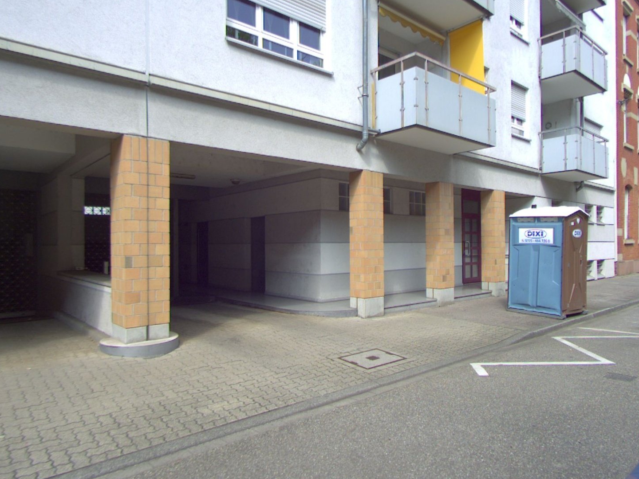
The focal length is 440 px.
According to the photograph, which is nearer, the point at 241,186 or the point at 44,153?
the point at 44,153

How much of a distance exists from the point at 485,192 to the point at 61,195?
10.4 meters

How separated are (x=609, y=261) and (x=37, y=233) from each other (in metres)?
19.9

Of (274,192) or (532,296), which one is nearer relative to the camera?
(532,296)

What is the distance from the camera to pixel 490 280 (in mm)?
12146

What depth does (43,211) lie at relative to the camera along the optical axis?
401 inches

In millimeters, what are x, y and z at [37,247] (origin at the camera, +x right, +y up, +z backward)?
(-6797, -194, -10427)

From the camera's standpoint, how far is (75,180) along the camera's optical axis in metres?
9.24

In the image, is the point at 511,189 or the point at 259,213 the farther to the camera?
the point at 511,189

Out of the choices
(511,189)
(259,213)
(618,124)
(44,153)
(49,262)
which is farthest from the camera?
(618,124)

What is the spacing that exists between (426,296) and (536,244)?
2.60 meters

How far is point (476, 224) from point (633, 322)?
692 cm

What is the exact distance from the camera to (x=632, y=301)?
11195 millimetres

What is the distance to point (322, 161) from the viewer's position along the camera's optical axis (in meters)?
7.86

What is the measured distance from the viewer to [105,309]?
21.0ft

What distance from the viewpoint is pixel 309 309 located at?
27.8 ft

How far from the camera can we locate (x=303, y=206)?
10068 millimetres

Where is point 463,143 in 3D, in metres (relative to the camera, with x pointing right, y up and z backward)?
(3.12, 2.01, -9.67)

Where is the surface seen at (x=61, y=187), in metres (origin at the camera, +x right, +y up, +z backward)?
(-5.41, 1.04, -9.07)

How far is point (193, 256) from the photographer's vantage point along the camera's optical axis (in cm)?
1453

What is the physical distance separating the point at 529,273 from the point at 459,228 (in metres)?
3.89

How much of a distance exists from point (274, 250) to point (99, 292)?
4891mm

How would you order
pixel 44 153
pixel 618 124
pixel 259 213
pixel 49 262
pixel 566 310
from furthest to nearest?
pixel 618 124
pixel 259 213
pixel 49 262
pixel 566 310
pixel 44 153
